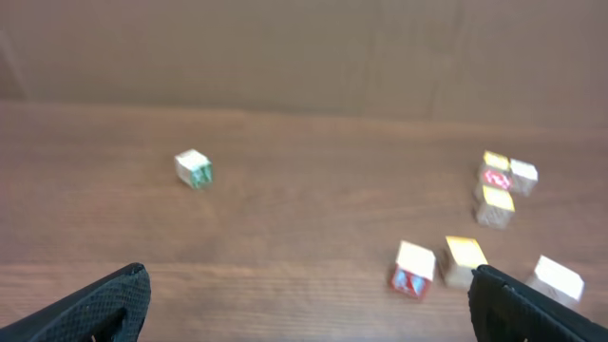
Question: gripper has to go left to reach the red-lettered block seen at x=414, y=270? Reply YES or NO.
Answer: NO

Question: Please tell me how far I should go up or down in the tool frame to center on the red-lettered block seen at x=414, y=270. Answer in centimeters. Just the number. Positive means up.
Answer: -12

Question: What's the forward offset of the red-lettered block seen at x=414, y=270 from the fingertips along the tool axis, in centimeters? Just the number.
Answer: 13

